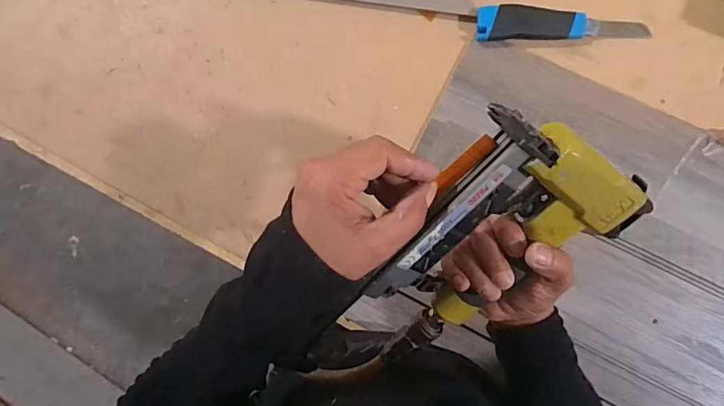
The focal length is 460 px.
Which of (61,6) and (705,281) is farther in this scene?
(61,6)

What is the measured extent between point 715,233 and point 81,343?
151.8 centimetres

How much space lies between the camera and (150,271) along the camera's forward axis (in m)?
1.392

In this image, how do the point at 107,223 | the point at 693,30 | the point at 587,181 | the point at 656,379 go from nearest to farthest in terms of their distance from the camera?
the point at 587,181, the point at 656,379, the point at 693,30, the point at 107,223

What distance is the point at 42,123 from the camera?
573 mm

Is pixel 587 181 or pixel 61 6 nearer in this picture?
pixel 587 181

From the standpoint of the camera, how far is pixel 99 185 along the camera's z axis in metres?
0.559

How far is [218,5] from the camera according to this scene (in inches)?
22.71

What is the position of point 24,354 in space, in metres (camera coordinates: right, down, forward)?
(-0.904, 0.407, 1.233)

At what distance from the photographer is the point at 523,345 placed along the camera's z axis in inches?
15.22

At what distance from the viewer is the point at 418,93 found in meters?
0.549

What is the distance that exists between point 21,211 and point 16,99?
0.975 meters

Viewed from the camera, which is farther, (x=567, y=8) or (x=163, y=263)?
(x=163, y=263)

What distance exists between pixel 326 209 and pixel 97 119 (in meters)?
0.441

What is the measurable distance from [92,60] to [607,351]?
2.257 ft

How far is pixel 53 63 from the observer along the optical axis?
57.3 cm

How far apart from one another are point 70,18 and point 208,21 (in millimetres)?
180

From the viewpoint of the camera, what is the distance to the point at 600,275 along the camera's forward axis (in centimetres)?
49.6

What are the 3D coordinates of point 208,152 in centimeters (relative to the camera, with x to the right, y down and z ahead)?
(-18.6, -6.1, 55.8)

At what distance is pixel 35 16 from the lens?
58.9 centimetres

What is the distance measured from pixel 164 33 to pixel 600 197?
0.531 m

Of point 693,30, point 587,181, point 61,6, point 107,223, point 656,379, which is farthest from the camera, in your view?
point 107,223

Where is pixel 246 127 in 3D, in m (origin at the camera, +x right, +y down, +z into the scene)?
(-0.140, -0.092, 0.558)
